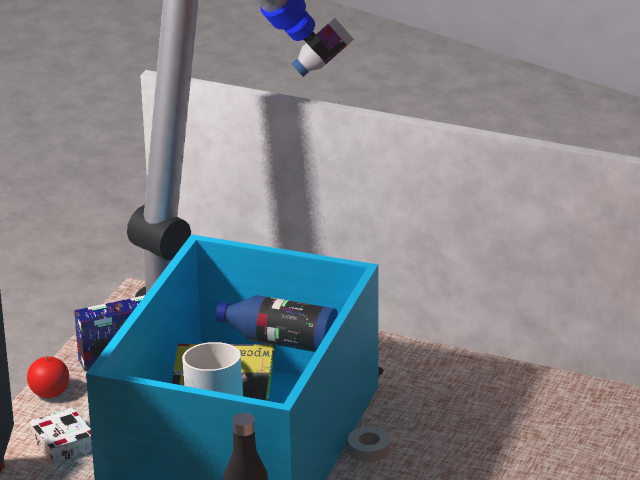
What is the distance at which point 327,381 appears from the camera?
3.249 m

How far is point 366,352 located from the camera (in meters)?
3.429

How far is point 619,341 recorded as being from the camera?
363.0 cm

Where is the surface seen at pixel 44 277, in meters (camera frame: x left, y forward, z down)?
(0.657, 5.455, 0.089)

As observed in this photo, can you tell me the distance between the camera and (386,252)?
372.5 cm

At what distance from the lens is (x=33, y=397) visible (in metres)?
3.519

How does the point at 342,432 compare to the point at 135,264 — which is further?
the point at 135,264

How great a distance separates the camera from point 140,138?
605.6cm

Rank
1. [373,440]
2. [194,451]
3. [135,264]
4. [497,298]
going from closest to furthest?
[194,451] → [373,440] → [497,298] → [135,264]

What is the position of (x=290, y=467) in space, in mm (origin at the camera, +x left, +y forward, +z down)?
(41, 3140, 312)

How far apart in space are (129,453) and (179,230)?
1.676 feet

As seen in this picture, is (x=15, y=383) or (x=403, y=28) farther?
(x=403, y=28)

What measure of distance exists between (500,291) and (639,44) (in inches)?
102.57

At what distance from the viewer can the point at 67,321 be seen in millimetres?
5285

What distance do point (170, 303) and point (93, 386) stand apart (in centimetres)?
27.8

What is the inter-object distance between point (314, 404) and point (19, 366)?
2036 millimetres

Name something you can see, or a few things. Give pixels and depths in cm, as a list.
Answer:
- bottle (279, 321): 331.9 cm

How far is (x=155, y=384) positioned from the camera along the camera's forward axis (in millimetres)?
3151
